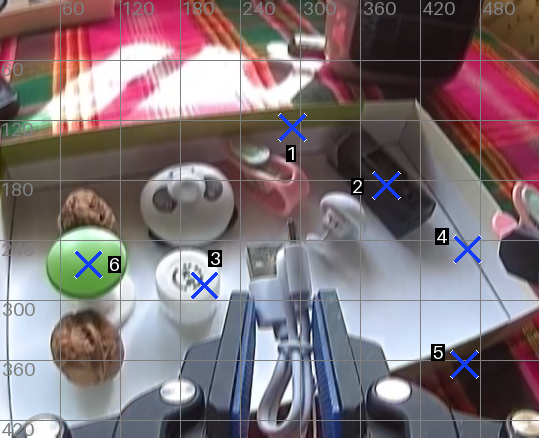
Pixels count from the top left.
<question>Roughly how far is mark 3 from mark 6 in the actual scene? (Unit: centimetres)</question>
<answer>roughly 4.7 cm</answer>
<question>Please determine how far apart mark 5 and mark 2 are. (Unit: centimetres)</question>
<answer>roughly 10.0 cm</answer>
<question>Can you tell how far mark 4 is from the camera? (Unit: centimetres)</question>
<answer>roughly 23.0 cm</answer>
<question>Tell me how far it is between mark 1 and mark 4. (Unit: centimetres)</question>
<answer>roughly 12.0 cm</answer>
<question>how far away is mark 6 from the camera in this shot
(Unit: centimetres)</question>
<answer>roughly 16.1 cm</answer>
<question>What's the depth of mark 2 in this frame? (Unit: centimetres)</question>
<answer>roughly 22.5 cm</answer>
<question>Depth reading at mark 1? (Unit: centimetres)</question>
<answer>roughly 24.2 cm</answer>
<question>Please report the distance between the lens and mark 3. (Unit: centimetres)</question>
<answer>roughly 17.7 cm</answer>
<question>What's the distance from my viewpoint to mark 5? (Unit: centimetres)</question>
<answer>roughly 18.8 cm</answer>
